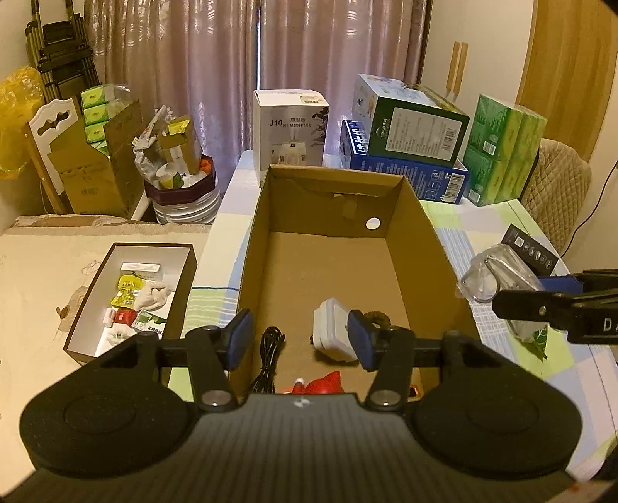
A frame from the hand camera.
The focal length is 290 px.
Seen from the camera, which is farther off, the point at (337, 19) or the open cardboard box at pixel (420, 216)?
The point at (337, 19) is the more distant one.
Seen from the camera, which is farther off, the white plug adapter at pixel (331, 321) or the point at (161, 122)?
The point at (161, 122) is the more distant one.
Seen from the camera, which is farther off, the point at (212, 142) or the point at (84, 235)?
The point at (212, 142) is the more distant one.
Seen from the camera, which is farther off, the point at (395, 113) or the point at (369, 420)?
The point at (395, 113) is the more distant one.
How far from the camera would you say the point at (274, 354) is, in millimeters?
Around 319 mm.
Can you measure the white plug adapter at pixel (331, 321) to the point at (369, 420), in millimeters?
Somewhere around 260 mm.
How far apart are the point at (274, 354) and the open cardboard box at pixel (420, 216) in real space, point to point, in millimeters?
Somewhere around 253 mm.
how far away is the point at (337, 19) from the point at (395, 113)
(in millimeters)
Around 1088 mm.
